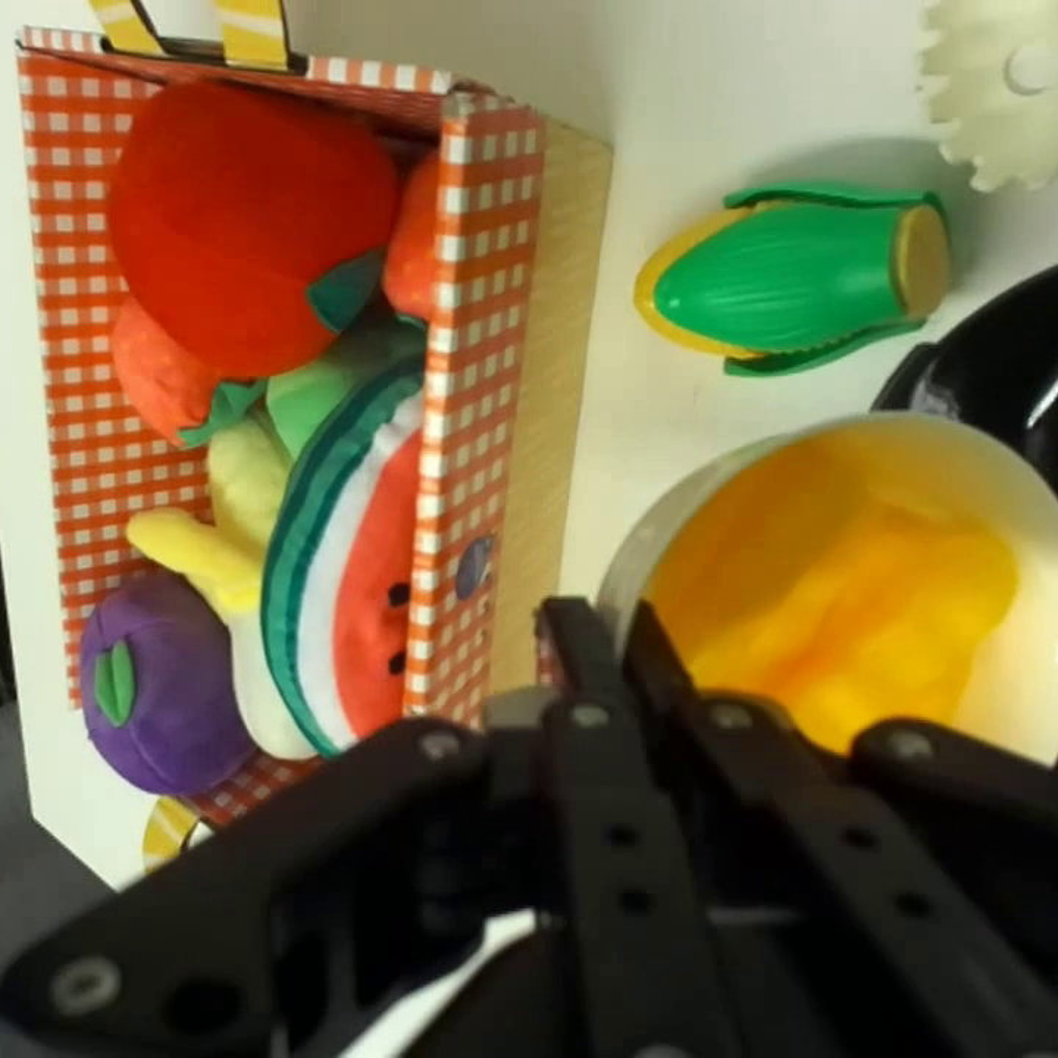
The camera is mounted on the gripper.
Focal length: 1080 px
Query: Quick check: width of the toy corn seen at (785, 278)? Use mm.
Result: About 46 mm, judging by the image.
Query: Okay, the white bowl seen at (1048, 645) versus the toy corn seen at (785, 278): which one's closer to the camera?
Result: The white bowl is nearer.
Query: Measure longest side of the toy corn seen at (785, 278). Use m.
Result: Roughly 0.076 m at its longest.
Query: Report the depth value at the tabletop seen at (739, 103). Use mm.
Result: It's about 290 mm away.
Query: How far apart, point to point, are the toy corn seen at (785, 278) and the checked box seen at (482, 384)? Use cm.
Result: Close to 7.8 cm.
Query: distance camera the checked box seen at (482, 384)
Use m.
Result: 0.285 m.
